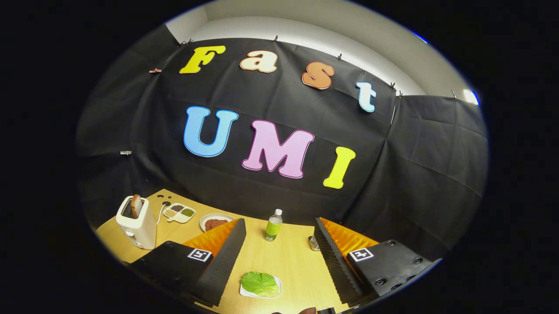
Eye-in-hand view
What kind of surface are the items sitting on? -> A light wooden table
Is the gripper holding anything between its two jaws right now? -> No, there is nothing clamped between the jaws.
Could you check which is nearer to the camera, the surface at (234,192) or the white plate at (205,219)? -> the white plate at (205,219)
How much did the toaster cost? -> Can't tell from the photo
